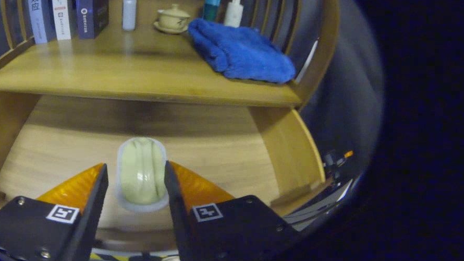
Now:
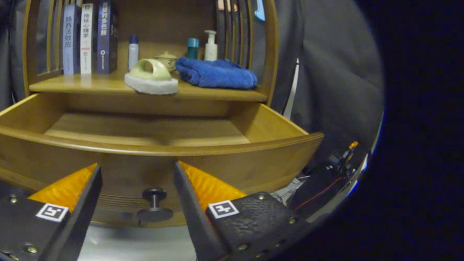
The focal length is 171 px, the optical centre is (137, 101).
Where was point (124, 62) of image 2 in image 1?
[118, 17]
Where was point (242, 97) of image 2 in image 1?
[273, 103]
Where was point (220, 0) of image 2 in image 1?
out of view
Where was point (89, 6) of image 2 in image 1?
out of view
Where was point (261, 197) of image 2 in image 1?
on the gripper
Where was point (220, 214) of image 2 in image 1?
on the gripper
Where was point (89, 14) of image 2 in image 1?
out of view
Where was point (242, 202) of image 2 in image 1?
on the gripper
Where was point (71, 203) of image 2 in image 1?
on the gripper
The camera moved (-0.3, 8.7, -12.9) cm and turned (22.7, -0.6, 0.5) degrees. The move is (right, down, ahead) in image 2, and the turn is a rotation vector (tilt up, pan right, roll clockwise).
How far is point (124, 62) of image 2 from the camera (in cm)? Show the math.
Match in image 1: (118, 17)
Lens distortion: too large to triangulate
Estimated depth ≈ 63.4 cm
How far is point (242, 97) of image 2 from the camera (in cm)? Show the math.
Match in image 1: (273, 103)
Lens distortion: too large to triangulate
Estimated depth ≈ 30.6 cm
